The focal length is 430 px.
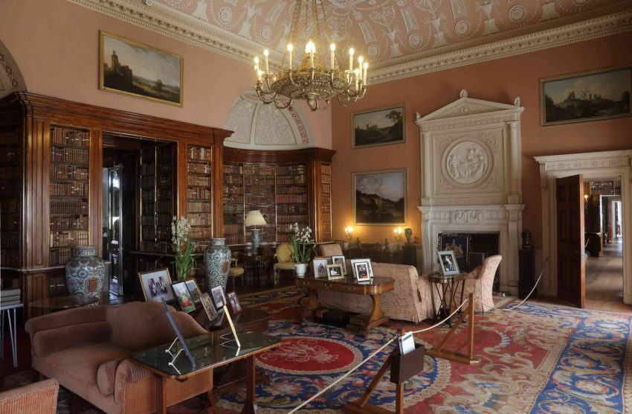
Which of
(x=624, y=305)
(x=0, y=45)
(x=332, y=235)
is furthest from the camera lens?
(x=332, y=235)

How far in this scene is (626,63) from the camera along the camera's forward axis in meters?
8.10

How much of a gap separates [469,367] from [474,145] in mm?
6291

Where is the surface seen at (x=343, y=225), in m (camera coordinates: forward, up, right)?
(11.96, -0.53, 0.78)

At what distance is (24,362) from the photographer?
481 cm

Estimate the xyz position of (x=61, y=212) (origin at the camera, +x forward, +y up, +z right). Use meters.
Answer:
(6.79, -0.09, -4.06)

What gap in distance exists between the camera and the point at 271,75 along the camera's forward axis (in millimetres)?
5992

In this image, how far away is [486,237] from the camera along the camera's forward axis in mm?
9523

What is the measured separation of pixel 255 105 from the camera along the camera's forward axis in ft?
38.2

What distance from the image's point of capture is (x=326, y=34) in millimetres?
10422

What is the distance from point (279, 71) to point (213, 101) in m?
3.65

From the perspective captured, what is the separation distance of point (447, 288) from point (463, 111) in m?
4.86

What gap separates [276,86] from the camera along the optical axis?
5.82 metres

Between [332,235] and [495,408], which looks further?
[332,235]

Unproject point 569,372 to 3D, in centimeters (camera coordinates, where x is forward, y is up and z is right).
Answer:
(448, -174, 267)

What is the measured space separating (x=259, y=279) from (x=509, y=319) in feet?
20.3

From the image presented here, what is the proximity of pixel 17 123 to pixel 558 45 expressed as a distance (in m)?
10.1

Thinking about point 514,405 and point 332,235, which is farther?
point 332,235

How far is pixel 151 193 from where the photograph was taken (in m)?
9.12

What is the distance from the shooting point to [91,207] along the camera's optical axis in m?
7.02

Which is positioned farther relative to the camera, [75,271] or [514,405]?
[75,271]

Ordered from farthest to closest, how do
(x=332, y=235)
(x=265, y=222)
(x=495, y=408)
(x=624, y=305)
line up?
(x=332, y=235) → (x=265, y=222) → (x=624, y=305) → (x=495, y=408)

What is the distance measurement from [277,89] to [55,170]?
3.81 m
